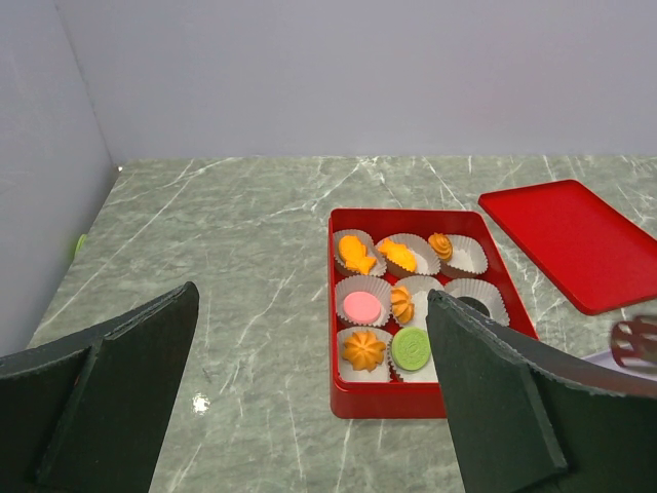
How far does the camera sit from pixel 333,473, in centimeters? I'd estimate 34.7 cm.
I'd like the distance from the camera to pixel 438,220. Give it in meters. Depth: 0.531 m.
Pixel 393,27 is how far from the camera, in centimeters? The depth is 60.6 cm.
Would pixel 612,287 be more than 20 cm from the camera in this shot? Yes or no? Yes.
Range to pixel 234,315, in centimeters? 46.8 cm from the camera.
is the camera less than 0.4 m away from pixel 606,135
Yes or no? No.
